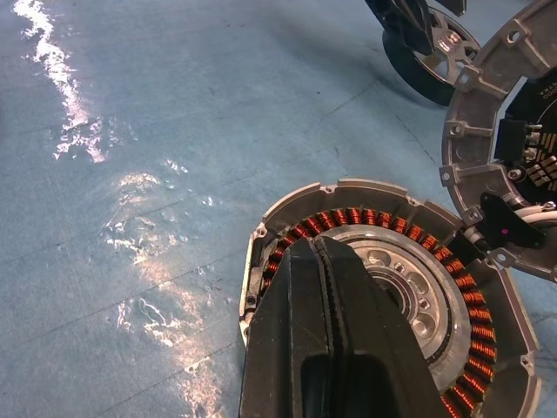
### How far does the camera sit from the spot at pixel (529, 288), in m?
0.16

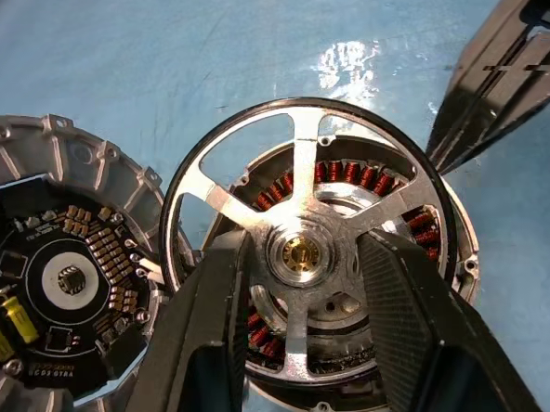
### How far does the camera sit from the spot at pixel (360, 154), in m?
0.14

